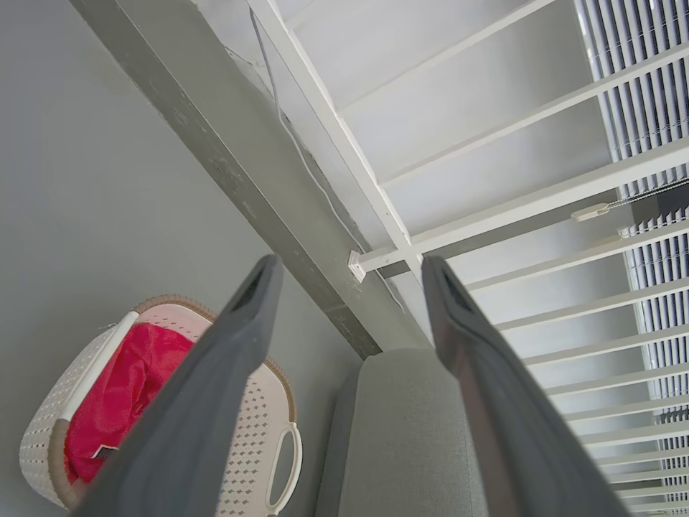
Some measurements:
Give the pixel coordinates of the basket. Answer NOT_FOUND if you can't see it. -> (53, 431)
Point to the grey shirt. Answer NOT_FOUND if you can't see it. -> NOT_FOUND
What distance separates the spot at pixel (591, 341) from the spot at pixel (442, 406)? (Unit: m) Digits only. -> 0.803
